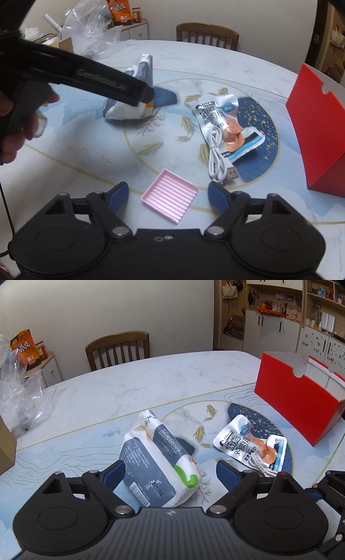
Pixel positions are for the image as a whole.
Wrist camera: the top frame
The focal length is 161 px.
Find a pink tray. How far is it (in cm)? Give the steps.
Position in the image: (169, 199)
Opposite edges: (152, 183), (189, 207)
Size in the image = sqrt((189 - 152)^2 + (207 - 183)^2) = 44 px
Real size: about 4.4 cm
Depth = focal length * real size / size in the image = 161 * 4.4 / 44 = 16.1 cm
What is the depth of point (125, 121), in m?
0.233
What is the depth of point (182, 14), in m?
0.882
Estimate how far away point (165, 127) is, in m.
0.224
